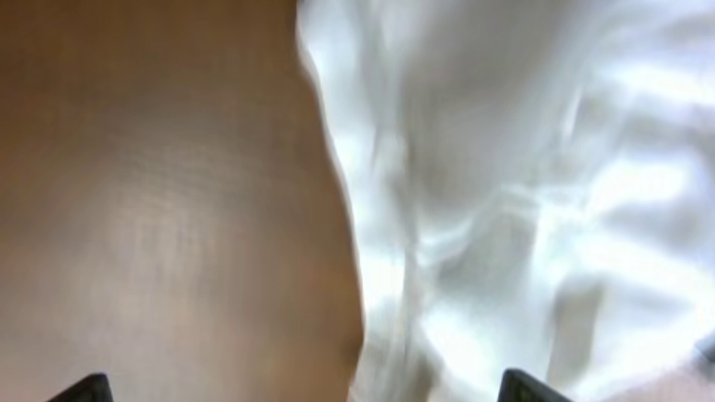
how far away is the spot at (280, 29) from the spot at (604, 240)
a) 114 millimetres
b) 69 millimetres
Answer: a
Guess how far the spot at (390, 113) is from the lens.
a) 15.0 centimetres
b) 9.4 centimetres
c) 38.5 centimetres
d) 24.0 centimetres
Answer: a
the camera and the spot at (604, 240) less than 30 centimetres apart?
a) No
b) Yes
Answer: b
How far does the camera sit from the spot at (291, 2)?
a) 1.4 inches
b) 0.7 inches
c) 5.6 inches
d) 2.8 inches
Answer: c
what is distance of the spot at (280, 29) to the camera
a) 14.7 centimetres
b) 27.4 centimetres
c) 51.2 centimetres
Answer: a
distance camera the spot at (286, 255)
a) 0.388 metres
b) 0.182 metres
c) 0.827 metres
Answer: b
